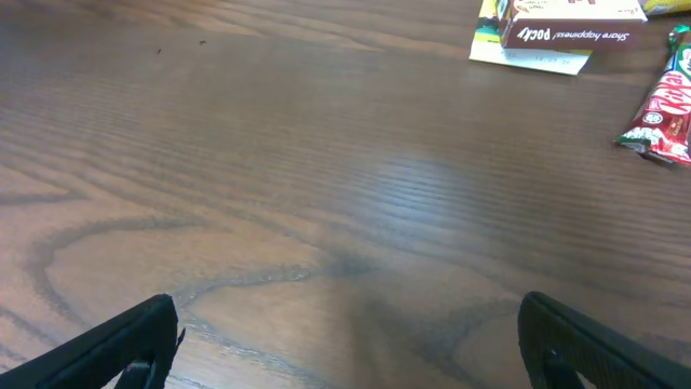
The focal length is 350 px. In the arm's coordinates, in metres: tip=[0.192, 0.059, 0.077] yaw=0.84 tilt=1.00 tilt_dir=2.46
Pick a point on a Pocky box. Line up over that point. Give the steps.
Pocky box: pixel (561, 35)
Where the gripper would land: (354, 362)
Gap right in the image ≈ 0.146 m
Gap up in the image ≈ 0.200 m
Image right, in the arm's axes = (cos(yaw), sin(yaw)) = (cos(0.84), sin(0.84)) = (0.667, 0.745)
Image up, in the arm's axes = (-sin(yaw), cos(yaw)) = (-0.745, 0.667)
Move = gap right × image right + gap up × image up = 0.146 × (0.667, 0.745) + 0.200 × (-0.745, 0.667) = (-0.052, 0.242) m
Goal = tip + move = (0.192, 0.059) + (-0.052, 0.242) = (0.140, 0.301) m
Length of the move = √((-0.052)² + 0.242²) = 0.248 m
Lined up to begin with (within 0.02 m)? 0.248 ≥ 0.02, so no
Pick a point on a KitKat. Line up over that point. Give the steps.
KitKat: pixel (664, 113)
Where the gripper would land: (354, 362)
Gap right in the image ≈ 0.192 m
Gap up in the image ≈ 0.136 m
Image right, in the arm's axes = (cos(yaw), sin(yaw)) = (cos(0.84), sin(0.84)) = (0.667, 0.745)
Image up, in the arm's axes = (-sin(yaw), cos(yaw)) = (-0.745, 0.667)
Move = gap right × image right + gap up × image up = 0.192 × (0.667, 0.745) + 0.136 × (-0.745, 0.667) = (0.027, 0.234) m
Goal = tip + move = (0.192, 0.059) + (0.027, 0.234) = (0.219, 0.293) m
Length of the move = √(0.027² + 0.234²) = 0.236 m
Lined up to begin with (within 0.02 m)? 0.236 ≥ 0.02, so no
